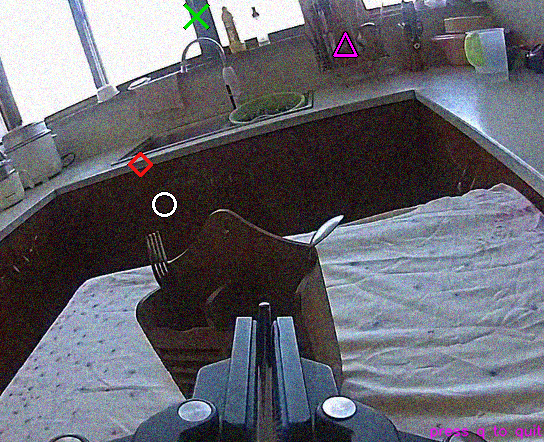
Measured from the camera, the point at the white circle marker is 1.5 m away.
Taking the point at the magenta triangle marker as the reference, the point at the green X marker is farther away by 0.3 m.
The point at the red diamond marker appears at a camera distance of 1.4 m.
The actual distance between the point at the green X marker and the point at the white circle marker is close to 1.0 m.
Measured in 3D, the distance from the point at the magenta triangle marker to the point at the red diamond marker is 0.9 m.
